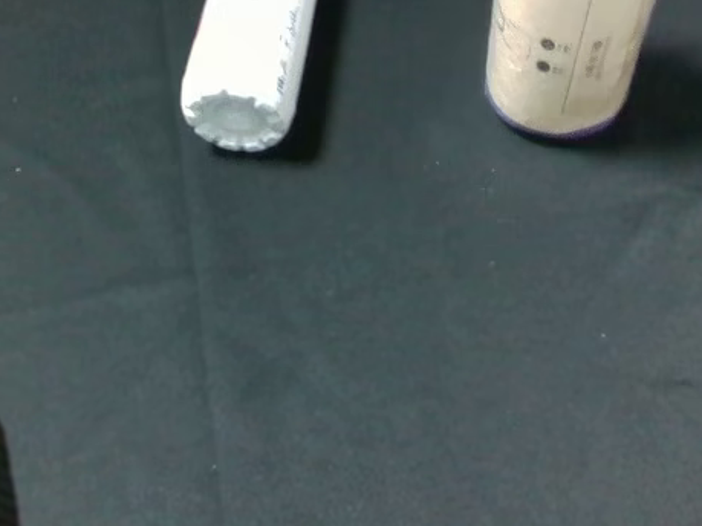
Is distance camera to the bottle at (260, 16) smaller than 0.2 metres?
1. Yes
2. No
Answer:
2
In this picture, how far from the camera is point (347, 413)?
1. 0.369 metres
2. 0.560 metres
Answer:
1
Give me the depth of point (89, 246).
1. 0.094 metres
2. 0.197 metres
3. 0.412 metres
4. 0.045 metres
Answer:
3
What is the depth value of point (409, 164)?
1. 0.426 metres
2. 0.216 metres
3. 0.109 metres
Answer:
1
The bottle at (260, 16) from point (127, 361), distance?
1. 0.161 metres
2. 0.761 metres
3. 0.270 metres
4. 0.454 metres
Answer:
1
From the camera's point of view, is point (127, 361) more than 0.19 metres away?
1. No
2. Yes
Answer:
2
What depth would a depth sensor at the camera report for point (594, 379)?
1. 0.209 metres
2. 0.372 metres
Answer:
2
